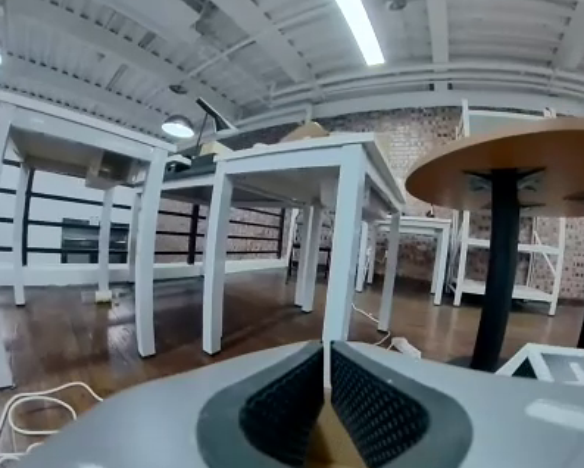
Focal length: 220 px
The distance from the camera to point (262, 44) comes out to two hundred eighteen centimetres.
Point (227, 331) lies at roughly one hundred one centimetres from the camera.
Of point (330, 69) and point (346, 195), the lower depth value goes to point (346, 195).
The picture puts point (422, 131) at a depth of two hundred forty-one centimetres.
